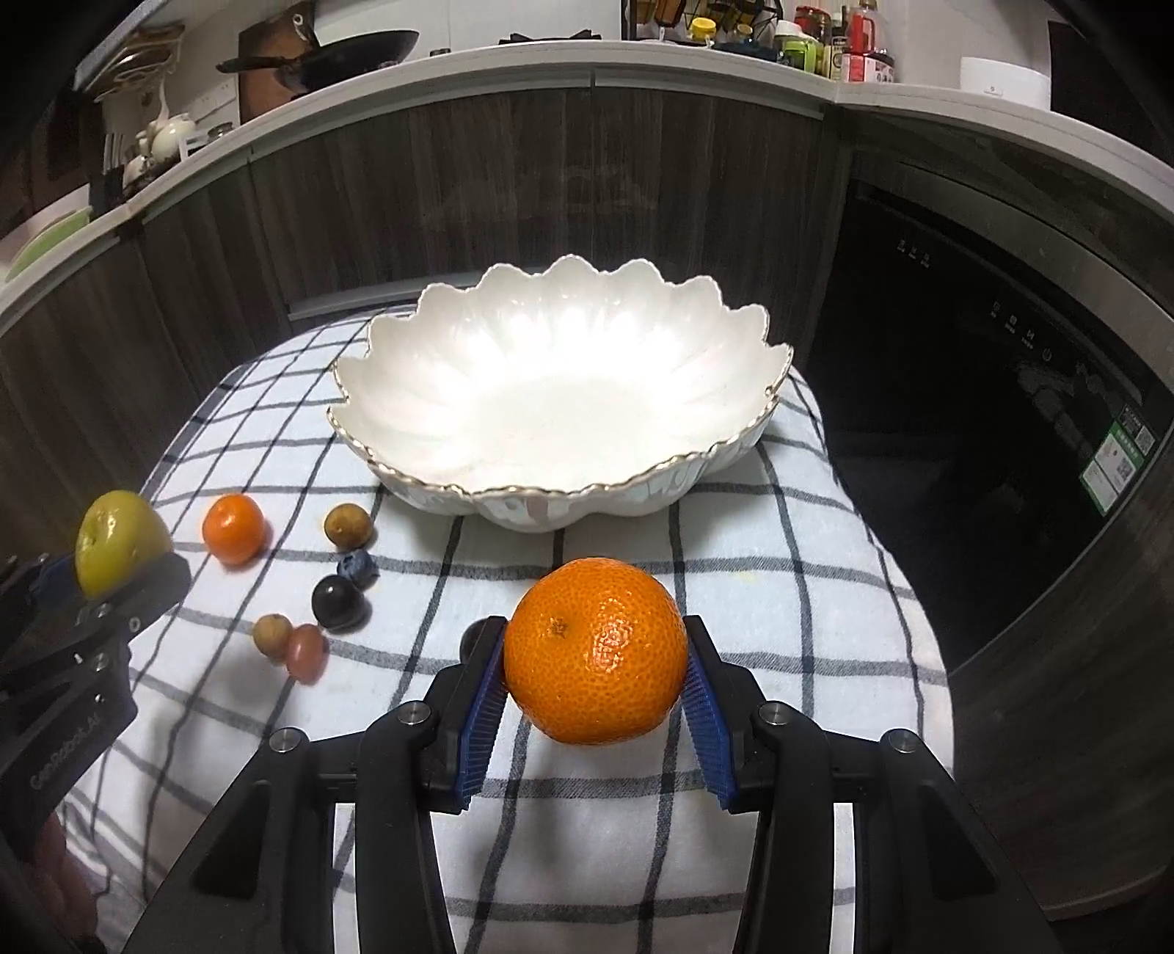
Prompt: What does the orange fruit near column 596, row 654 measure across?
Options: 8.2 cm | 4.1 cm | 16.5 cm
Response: 4.1 cm

